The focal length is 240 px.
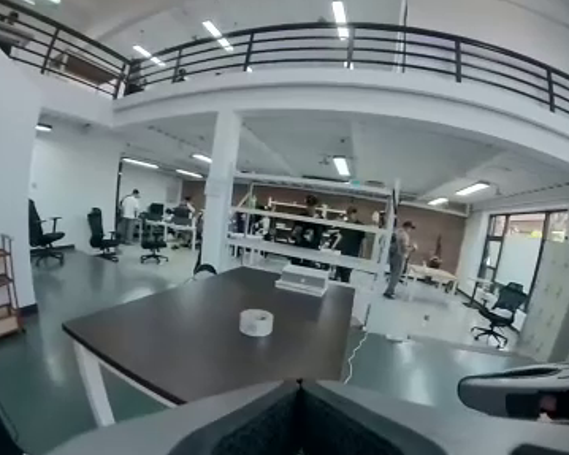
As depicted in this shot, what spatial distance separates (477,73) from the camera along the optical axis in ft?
7.206

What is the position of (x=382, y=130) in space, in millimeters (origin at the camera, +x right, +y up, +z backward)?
(1441, 1476, -3357)

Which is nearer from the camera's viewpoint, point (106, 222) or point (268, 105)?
point (268, 105)

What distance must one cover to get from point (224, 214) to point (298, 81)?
1.845 metres

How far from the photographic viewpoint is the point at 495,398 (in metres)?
0.112

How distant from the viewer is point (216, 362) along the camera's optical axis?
543 millimetres

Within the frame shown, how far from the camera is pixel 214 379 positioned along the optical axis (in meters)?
0.470

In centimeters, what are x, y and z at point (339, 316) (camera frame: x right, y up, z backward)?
(24.6, -38.9, -98.5)

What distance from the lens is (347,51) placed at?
2684mm

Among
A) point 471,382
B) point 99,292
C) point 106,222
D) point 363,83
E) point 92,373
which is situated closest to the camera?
point 471,382

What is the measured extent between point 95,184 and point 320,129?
15.598 feet

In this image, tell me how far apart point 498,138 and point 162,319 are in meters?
3.400

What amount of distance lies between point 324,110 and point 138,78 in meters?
3.499

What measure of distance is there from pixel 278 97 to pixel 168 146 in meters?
3.463

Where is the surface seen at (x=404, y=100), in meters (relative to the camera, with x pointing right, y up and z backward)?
(1.292, 1.428, -2.352)

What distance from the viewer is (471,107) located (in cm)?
213.2

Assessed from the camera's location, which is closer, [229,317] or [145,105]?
[229,317]

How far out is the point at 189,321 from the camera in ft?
2.466

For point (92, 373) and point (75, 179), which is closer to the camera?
point (92, 373)

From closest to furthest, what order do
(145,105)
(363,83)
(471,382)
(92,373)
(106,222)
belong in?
(471,382)
(92,373)
(363,83)
(145,105)
(106,222)

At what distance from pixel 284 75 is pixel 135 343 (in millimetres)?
3028

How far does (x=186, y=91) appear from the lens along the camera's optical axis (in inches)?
122.06

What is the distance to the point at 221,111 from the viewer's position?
118.95 inches
